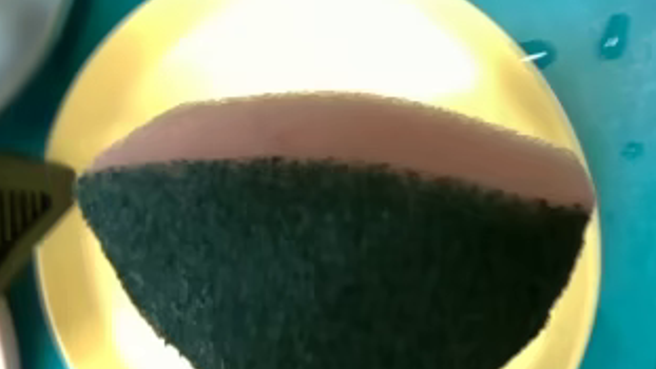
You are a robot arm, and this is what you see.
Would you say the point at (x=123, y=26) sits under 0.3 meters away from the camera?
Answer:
Yes
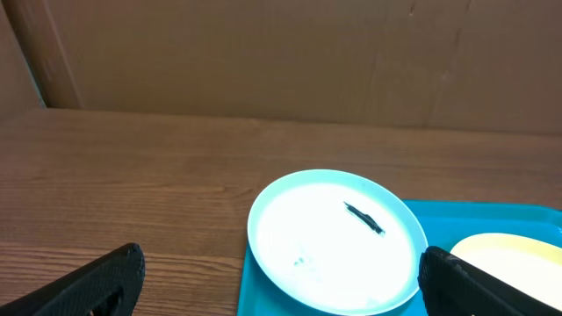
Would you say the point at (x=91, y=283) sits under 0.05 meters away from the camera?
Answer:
No
